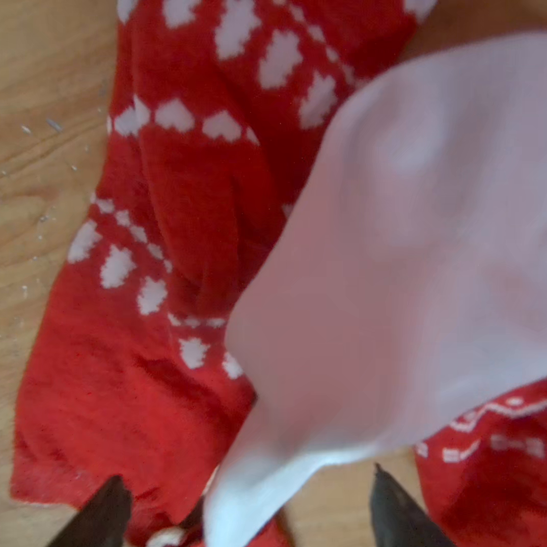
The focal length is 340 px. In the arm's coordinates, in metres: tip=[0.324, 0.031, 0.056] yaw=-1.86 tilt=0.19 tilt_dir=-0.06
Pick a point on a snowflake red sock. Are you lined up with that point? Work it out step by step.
Snowflake red sock: at (236, 75)
Where the gripper would land: (257, 401)
Offset right in the image ≈ -0.007 m
Offset up in the image ≈ 0.104 m
Image right, in the arm's axes = (cos(yaw), sin(yaw)) = (cos(-1.86), sin(-1.86)) = (-0.285, -0.958)
Image up, in the arm's axes = (-sin(yaw), cos(yaw)) = (0.958, -0.285)
Move = offset right × image right + offset up × image up = -0.007 × (-0.285, -0.958) + 0.104 × (0.958, -0.285) = (0.102, -0.023) m
Target = tip + move = (0.324, 0.031) + (0.102, -0.023) = (0.426, 0.008) m
Length of the move = √(0.102² + (-0.023)²) = 0.105 m
Lined up (within 0.02 m)? 0.105 ≥ 0.02, so no
